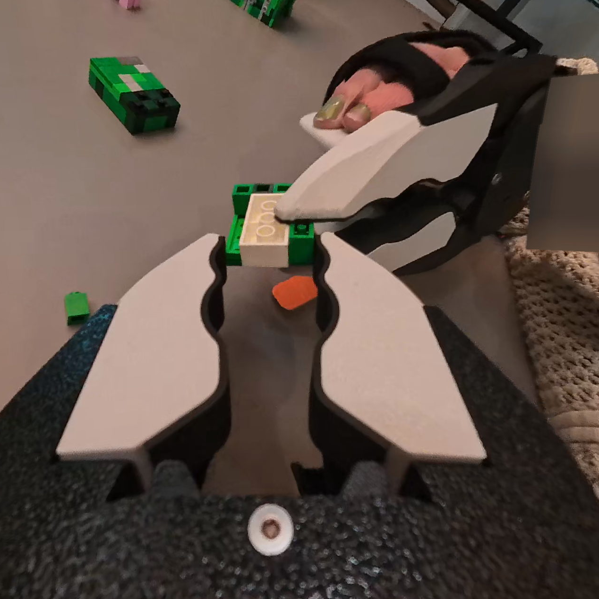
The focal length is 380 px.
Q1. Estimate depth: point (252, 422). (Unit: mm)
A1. 167 millimetres

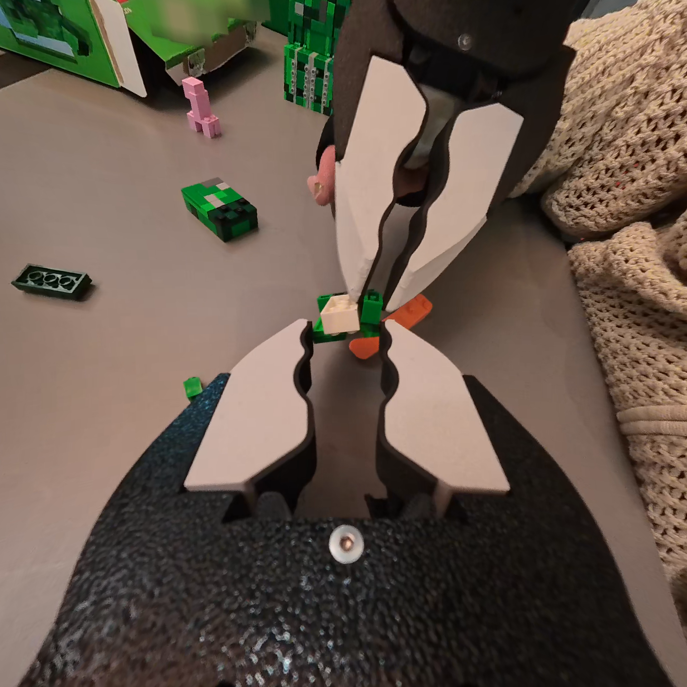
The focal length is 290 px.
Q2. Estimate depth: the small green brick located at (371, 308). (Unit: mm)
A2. 126 millimetres

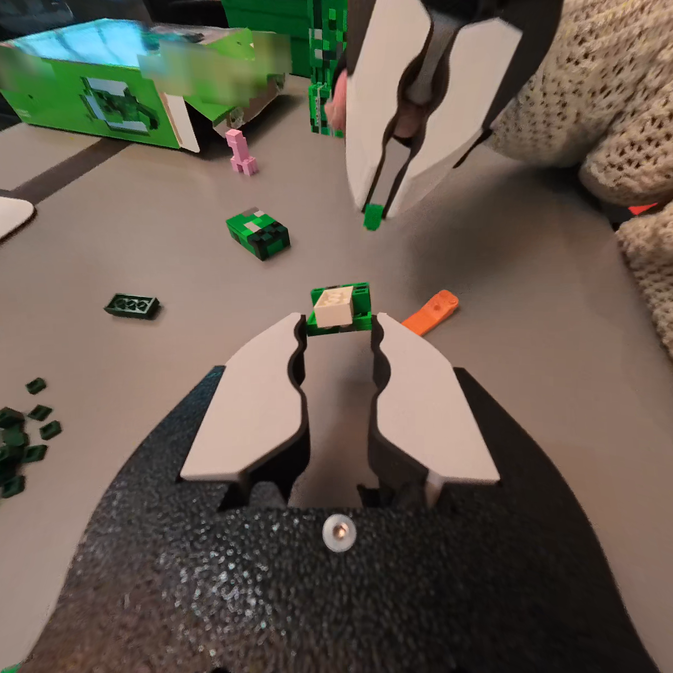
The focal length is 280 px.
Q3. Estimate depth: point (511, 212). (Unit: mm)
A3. 287 millimetres

